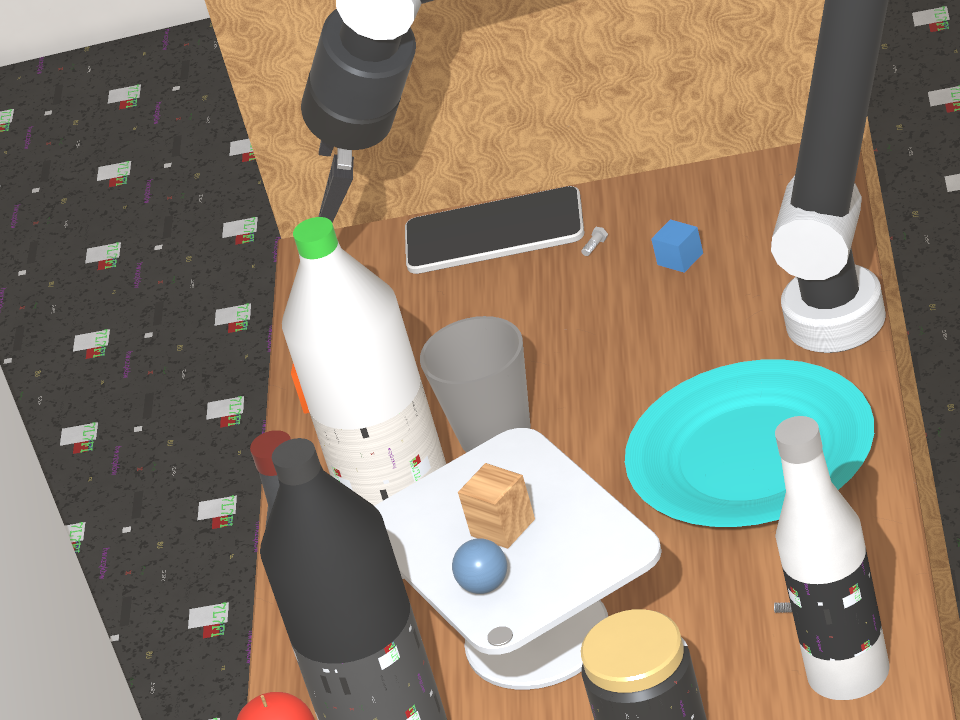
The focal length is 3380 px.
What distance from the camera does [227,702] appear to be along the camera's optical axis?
3923 mm

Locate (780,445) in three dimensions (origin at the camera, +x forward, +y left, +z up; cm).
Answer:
(229.8, -20.4, -5.8)

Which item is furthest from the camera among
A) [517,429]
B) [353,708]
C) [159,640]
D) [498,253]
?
[159,640]

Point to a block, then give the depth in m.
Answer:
(496, 505), 2.433 m

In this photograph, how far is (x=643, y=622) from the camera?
2.381 m

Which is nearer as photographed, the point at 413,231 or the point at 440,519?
the point at 440,519

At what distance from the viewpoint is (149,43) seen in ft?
16.702

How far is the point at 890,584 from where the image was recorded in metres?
2.500

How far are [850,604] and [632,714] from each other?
0.171 m

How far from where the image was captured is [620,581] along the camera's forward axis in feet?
7.903

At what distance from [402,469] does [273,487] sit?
16.5 cm

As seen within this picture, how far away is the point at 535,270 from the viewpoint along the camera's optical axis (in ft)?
9.501

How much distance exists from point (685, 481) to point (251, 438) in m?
1.722

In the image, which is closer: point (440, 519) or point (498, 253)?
point (440, 519)

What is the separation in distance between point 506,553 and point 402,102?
2.177 ft

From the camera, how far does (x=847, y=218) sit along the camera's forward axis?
2663 mm

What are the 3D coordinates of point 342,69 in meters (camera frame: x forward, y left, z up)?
(2.601, 0.106, 0.224)

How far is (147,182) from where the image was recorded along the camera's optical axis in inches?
188.99
